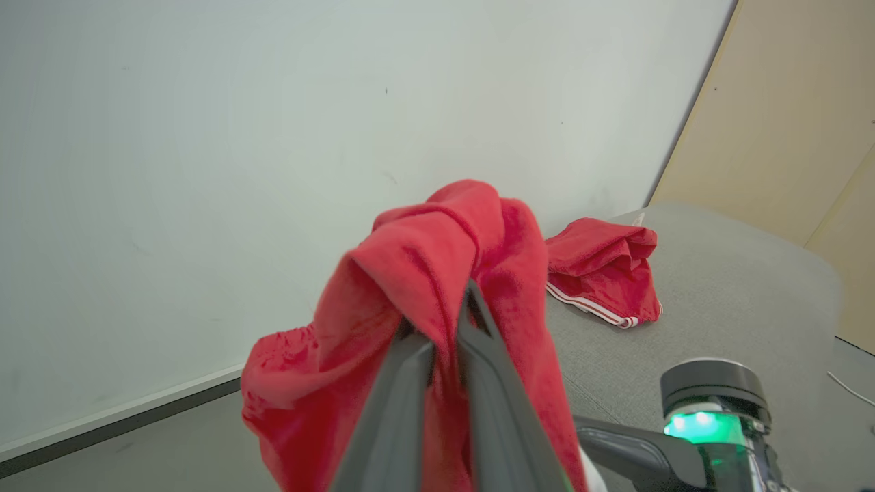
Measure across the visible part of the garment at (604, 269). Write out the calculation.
Physical size ≈ 15.7 cm
Opposite edges: (604, 221), (604, 319)
Apparent size = 319 - 221 = 98 px
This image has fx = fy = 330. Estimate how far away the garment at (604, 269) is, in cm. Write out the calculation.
Depth = focal length * physical size / apparent size = 330 * 15.7 / 98 = 52.9 cm
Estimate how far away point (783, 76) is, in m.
1.06
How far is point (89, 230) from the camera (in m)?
0.44
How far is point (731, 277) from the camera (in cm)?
63.4
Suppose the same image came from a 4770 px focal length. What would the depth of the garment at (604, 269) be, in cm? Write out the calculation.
Depth = focal length * physical size / apparent size = 4770 * 15.7 / 98 = 764.2 cm
